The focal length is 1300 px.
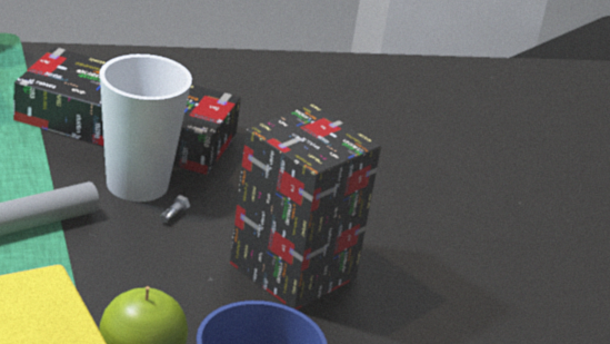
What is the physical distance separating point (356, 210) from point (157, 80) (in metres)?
0.221

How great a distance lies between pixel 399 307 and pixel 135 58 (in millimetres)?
303

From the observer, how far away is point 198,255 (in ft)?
3.434

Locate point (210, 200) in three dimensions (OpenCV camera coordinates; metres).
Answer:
(-0.081, 0.025, 1.114)

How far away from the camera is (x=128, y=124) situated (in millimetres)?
1050

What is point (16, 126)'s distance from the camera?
3.843 ft

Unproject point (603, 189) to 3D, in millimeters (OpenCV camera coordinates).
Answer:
(280, 17, 1215)

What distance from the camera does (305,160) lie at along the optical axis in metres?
0.949

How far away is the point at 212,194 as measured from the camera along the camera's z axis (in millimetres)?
1123

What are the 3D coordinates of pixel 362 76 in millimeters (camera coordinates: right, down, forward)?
(60, -99, 1342)

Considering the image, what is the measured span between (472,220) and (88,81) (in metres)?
0.366

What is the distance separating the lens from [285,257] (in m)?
0.990

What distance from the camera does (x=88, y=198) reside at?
41.57 inches

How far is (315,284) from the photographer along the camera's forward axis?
1006 millimetres

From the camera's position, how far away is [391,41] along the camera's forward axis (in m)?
2.325
